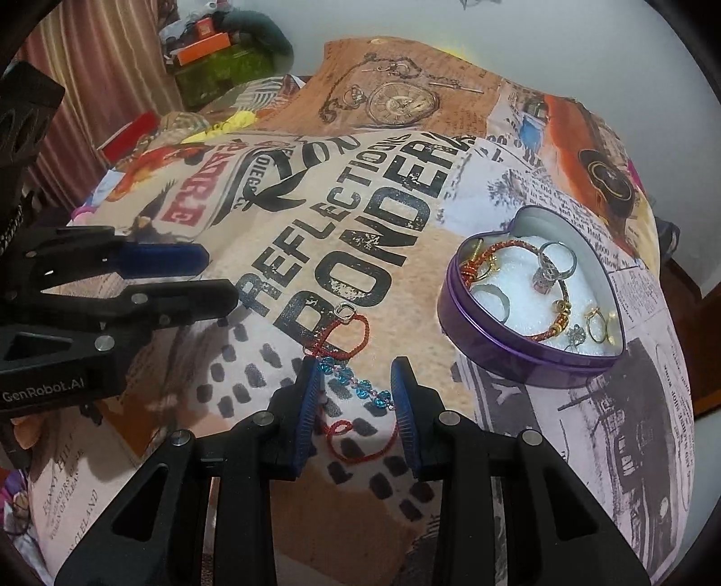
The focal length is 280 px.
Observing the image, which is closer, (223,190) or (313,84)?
(223,190)

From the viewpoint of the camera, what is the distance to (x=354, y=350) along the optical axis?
12.5cm

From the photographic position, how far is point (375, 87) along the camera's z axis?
1.294 feet

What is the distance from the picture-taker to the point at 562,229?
125 mm

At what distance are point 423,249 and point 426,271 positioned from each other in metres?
0.015

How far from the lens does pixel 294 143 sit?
360 mm

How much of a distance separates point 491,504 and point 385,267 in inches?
4.89

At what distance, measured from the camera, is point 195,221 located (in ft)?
0.669

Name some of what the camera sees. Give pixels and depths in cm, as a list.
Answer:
- purple heart-shaped tin (490, 343): 10.5 cm

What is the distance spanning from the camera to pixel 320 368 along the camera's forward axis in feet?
0.395

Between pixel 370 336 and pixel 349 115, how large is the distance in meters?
0.419

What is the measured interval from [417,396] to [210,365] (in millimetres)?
92

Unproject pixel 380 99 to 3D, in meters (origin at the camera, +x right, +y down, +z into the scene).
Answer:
(0.051, -0.345, 0.394)

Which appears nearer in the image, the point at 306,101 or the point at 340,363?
the point at 340,363

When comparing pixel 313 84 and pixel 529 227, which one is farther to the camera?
pixel 313 84

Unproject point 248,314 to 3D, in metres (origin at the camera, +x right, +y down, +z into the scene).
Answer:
(-0.050, 0.008, 0.130)

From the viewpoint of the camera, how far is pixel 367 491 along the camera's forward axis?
3.48 inches

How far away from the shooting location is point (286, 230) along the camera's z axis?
0.512 ft
